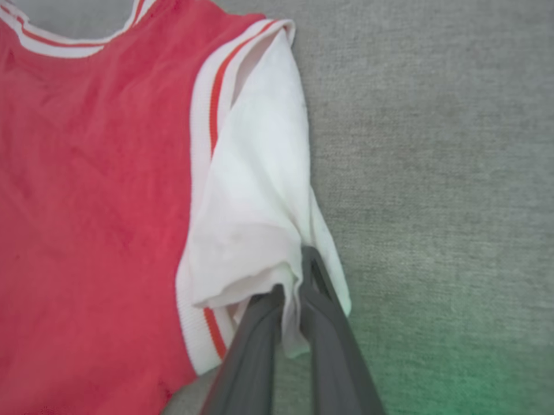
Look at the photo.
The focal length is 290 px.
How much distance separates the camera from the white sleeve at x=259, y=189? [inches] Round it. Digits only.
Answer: 4
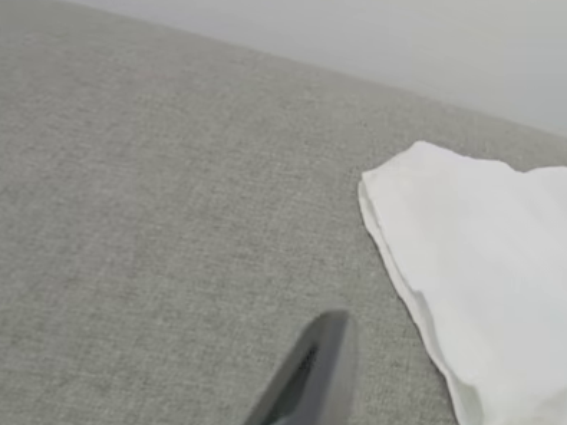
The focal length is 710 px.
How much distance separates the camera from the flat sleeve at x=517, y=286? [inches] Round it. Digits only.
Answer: 9
